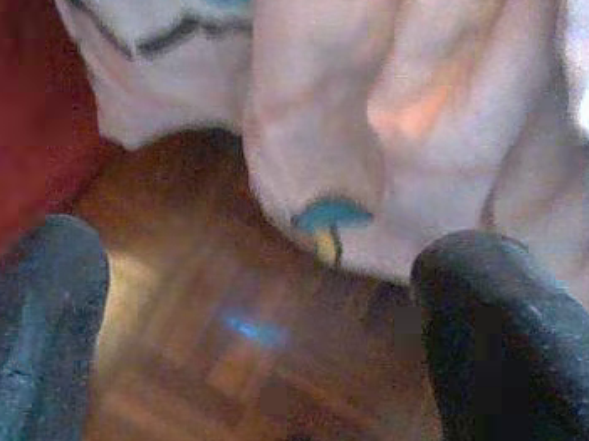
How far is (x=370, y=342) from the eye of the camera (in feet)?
2.117

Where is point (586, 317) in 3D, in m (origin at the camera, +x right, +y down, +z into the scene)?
(0.031, 0.010, 0.076)

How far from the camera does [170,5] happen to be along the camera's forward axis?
288mm

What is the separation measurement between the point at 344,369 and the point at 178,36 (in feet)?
1.370

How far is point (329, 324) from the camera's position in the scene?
25.34 inches

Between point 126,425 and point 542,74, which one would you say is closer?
point 542,74

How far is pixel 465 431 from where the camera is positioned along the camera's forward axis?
0.087 metres

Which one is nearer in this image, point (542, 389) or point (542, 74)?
point (542, 389)

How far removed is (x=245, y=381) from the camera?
630 millimetres

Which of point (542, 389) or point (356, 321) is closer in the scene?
point (542, 389)

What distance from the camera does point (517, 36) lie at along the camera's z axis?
205 millimetres

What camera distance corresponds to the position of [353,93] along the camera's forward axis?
264 millimetres

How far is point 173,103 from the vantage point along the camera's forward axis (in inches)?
13.68

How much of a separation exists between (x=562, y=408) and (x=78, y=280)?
56 millimetres

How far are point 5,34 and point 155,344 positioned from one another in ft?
1.161

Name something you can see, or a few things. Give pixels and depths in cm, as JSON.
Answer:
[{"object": "wooden floor", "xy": [207, 394], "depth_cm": 62.5}]

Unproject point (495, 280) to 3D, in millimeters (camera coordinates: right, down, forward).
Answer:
(24, 7, 84)

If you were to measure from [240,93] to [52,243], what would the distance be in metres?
0.246
